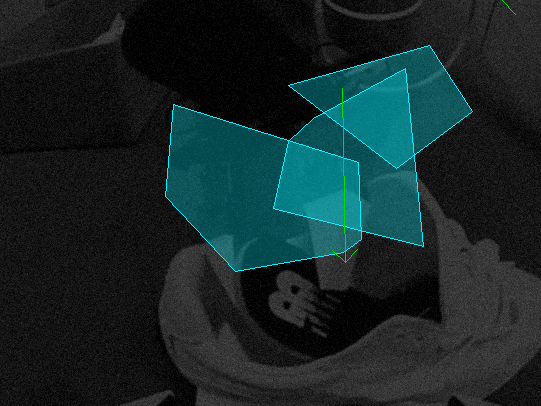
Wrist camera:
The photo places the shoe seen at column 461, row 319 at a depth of 16.6 centimetres.
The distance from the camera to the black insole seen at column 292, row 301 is 17.1 centimetres.
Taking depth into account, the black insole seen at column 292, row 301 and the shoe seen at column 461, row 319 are 8.7 centimetres apart.
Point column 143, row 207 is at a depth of 37.3 centimetres.
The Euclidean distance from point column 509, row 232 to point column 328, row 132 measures 30.2 centimetres.
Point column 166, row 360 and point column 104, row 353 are 5.4 centimetres apart.
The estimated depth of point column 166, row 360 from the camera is 25.6 centimetres.
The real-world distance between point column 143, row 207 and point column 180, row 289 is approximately 22.4 centimetres.
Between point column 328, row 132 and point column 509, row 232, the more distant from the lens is point column 509, row 232.
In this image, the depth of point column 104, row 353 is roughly 25.8 centimetres.
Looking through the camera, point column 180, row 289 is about 17.1 centimetres away.
